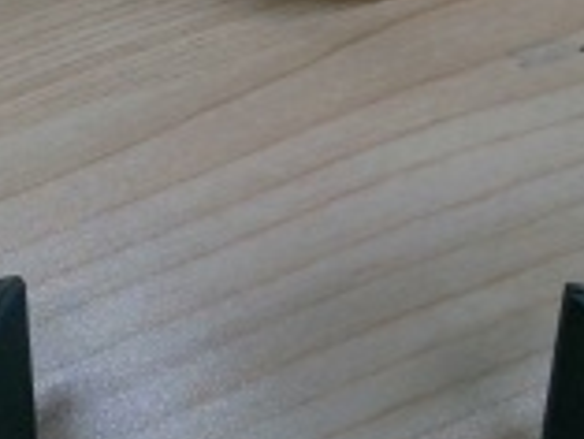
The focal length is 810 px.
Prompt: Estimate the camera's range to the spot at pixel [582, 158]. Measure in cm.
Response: Around 13.6 cm

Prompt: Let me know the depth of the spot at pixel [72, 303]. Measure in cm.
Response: Around 11.3 cm

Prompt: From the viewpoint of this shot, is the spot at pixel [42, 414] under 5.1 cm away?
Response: No

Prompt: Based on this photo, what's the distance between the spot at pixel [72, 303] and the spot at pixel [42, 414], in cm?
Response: Around 1.7 cm

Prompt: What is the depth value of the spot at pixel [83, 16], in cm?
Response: Around 14.5 cm

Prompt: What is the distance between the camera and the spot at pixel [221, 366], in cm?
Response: Around 11.0 cm

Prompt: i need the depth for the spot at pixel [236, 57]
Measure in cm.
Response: Around 14.2 cm

